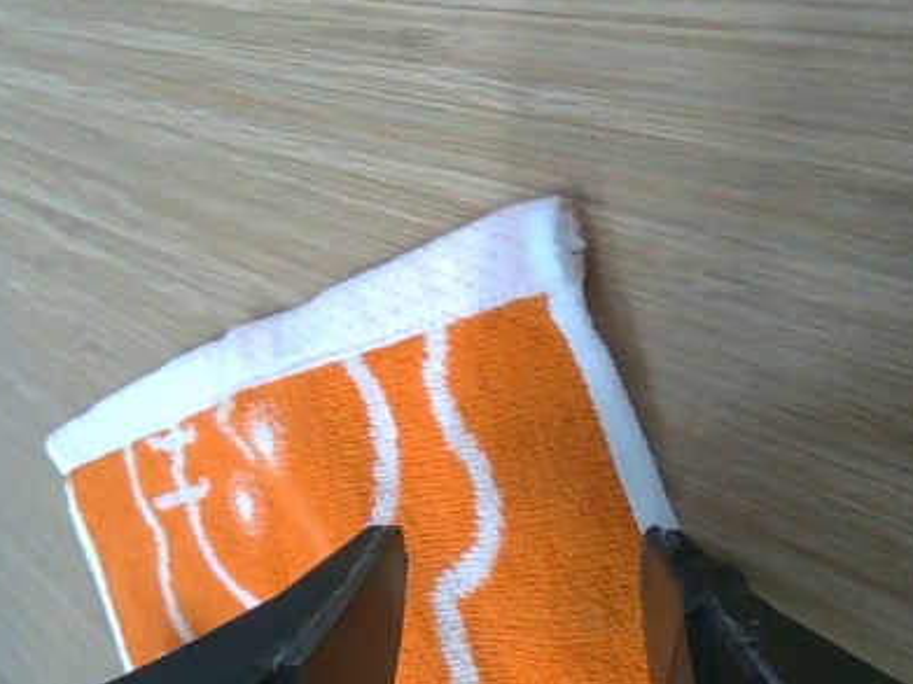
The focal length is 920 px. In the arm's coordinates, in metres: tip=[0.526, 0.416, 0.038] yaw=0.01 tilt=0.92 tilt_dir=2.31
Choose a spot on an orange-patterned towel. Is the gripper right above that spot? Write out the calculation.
Orange-patterned towel: at (444, 400)
Going straight down, the gripper lands at: (578, 528)
Error right in the picture ≈ -0.032 m
Error up in the picture ≈ 0.018 m
Picture right, in the arm's axes = (cos(yaw), sin(yaw)) = (cos(0.01), sin(0.01)) = (1.000, 0.010)
Picture up, in the arm's axes = (-sin(yaw), cos(yaw)) = (-0.010, 1.000)
Move = error right · picture right + error up · picture up = -0.032 · (1.000, 0.010) + 0.018 · (-0.010, 1.000) = (-0.032, 0.018) m
Target = tip + move = (0.526, 0.416) + (-0.032, 0.018) = (0.494, 0.434) m
Length of the move = √((-0.032)² + 0.018²) = 0.037 m
Lined up (within 0.02 m)? 0.037 ≥ 0.02, so no
